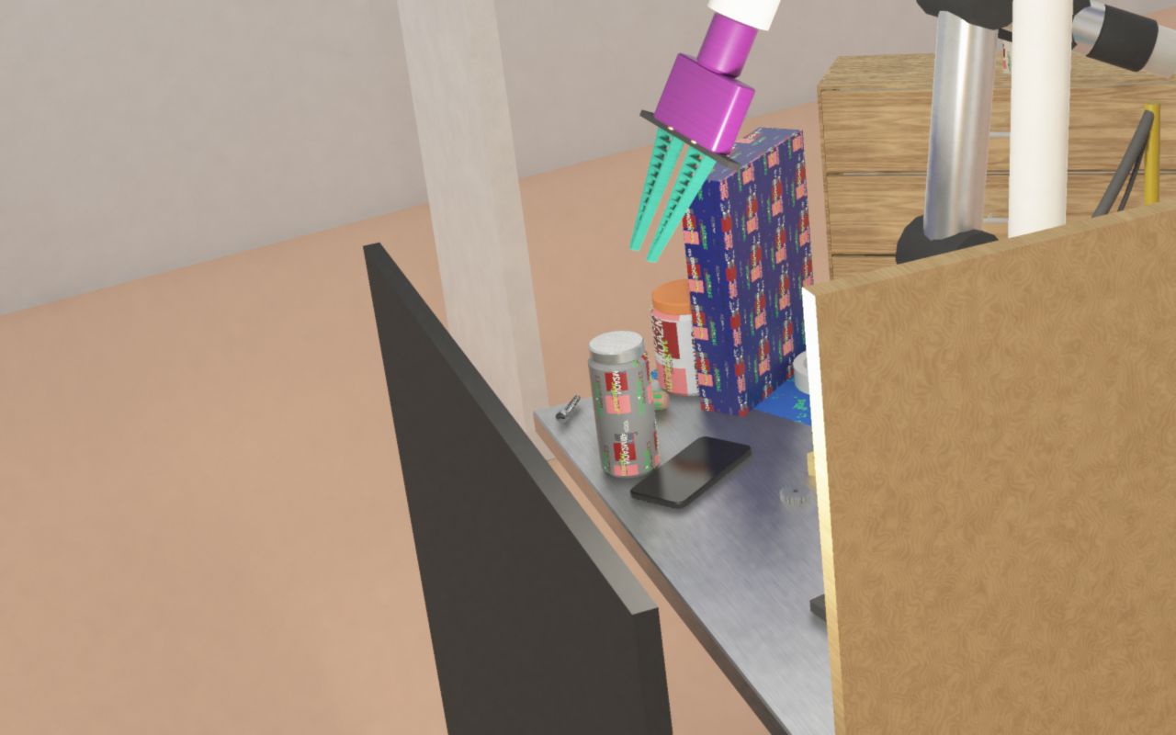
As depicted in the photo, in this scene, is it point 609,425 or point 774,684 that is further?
point 609,425

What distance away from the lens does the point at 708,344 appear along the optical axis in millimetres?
2140

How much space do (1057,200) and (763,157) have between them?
36.9 cm

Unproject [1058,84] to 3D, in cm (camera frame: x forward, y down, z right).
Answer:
(182.5, -27.8, 46.2)

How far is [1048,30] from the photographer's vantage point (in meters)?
1.803

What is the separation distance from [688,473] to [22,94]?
343.3 centimetres

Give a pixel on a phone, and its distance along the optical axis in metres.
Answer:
[691, 472], 2.026 metres

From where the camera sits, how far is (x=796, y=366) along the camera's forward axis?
2210 millimetres

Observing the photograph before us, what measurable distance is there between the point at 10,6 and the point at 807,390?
10.951 feet

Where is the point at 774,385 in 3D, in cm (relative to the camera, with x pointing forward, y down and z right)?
(220.9, 2.1, 22.2)

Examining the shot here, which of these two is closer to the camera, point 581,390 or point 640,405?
point 640,405

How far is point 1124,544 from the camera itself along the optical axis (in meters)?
1.443

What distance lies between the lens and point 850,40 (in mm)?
6059

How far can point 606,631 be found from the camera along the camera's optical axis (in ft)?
4.606

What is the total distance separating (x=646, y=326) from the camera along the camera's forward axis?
450.0cm

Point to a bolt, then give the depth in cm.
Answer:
(565, 412), 219.1 cm

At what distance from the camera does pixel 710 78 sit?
1584 mm

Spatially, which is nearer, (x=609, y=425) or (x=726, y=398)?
(x=609, y=425)

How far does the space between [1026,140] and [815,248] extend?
3.004 metres
